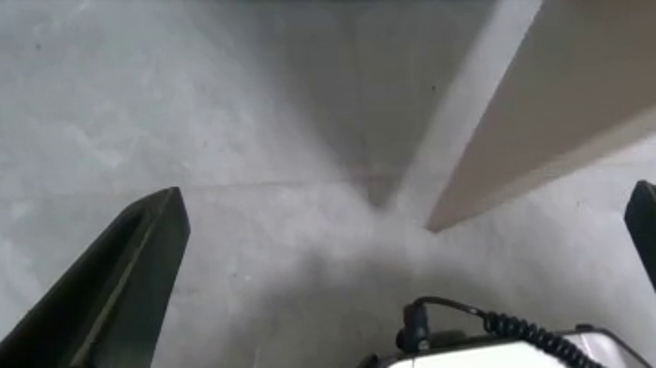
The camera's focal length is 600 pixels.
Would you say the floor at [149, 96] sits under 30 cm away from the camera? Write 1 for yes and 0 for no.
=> 0
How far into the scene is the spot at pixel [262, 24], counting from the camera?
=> 83.6 cm.
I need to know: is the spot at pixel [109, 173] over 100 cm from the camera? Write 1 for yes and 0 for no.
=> 0
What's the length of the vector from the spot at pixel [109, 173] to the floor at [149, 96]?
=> 11.1 cm.
